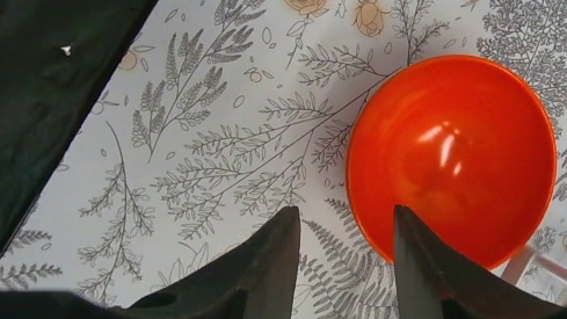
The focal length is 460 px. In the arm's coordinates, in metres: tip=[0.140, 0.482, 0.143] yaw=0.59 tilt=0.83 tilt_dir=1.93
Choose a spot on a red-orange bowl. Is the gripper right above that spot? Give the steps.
Red-orange bowl: at (453, 158)
Going straight down, the gripper lands at: (296, 176)
Offset right in the image ≈ 0.085 m
Offset up in the image ≈ 0.012 m
Image right, in the arm's axes = (cos(yaw), sin(yaw)) = (cos(0.59), sin(0.59)) = (0.831, 0.556)
Image up, in the arm's axes = (-sin(yaw), cos(yaw)) = (-0.556, 0.831)
Move = offset right * image right + offset up * image up = 0.085 * (0.831, 0.556) + 0.012 * (-0.556, 0.831) = (0.064, 0.057) m
Target = tip + move = (0.140, 0.482) + (0.064, 0.057) = (0.204, 0.539) m
Length of the move = sqrt(0.064^2 + 0.057^2) = 0.086 m
Lined up (within 0.02 m)? 0.086 >= 0.02, so no
